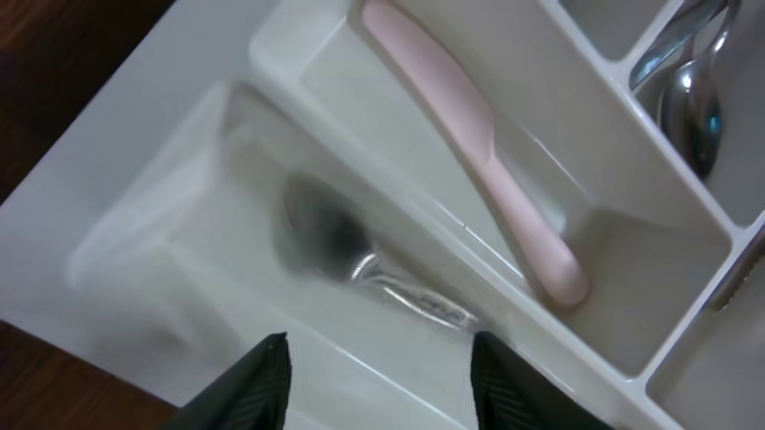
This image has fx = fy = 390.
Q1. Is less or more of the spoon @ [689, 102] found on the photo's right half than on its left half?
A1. more

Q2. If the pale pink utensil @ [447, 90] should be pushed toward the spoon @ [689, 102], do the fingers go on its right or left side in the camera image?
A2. left

